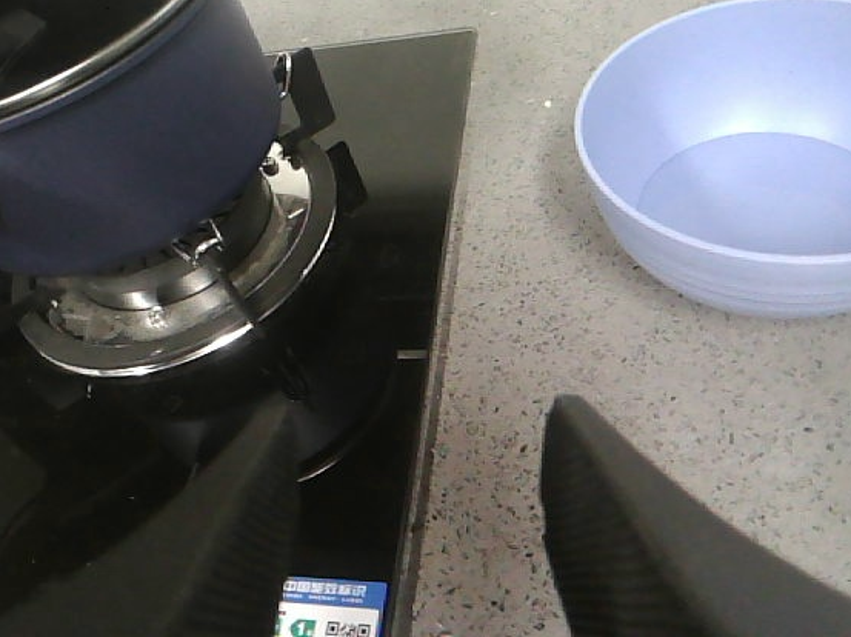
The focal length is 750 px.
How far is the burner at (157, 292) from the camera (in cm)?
36.4
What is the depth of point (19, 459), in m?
0.34
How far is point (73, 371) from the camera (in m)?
0.36
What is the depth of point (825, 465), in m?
0.26
